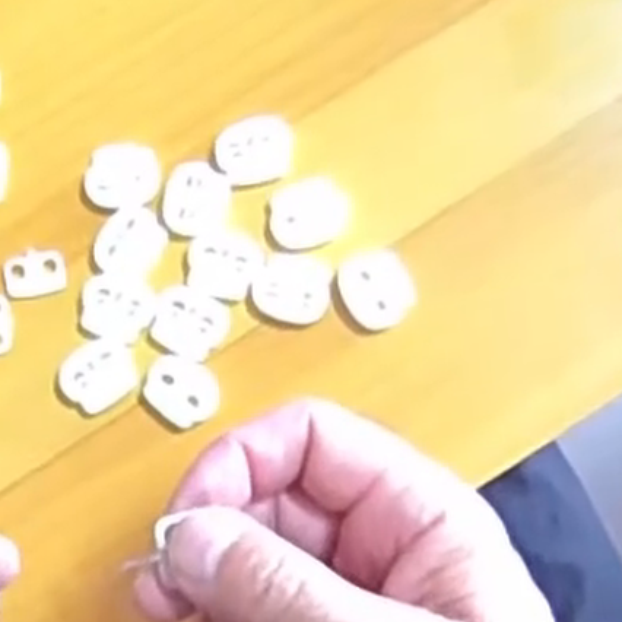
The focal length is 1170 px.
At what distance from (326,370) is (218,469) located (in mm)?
75

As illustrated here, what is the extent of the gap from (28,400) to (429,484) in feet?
0.434

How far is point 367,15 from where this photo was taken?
37.4 cm

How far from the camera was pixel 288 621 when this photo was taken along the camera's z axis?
0.263 m

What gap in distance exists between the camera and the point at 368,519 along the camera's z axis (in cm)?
29.4

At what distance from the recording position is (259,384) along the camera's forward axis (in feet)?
1.164

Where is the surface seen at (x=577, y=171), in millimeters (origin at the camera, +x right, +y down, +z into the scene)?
(80, -42, 367)

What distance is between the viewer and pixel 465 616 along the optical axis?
0.897 feet

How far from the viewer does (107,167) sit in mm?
363

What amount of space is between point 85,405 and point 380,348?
0.298ft

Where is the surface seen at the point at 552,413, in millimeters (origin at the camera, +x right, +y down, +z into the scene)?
(70, 30, 352)

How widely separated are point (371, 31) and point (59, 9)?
101mm

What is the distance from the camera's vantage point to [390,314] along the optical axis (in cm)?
35.6

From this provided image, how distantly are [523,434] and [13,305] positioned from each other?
0.159m

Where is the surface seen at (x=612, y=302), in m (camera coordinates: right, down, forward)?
(0.089, -0.002, 0.362)

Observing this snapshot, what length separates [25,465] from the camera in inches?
13.81

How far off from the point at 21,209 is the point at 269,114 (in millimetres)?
84

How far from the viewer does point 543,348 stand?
35.7 cm
